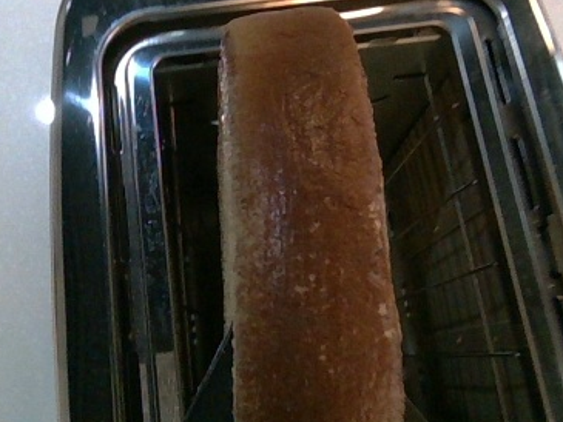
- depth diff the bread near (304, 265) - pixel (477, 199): -0.13 m
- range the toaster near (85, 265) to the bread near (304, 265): 0.11 m
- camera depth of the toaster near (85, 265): 0.16 m
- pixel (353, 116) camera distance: 0.07 m
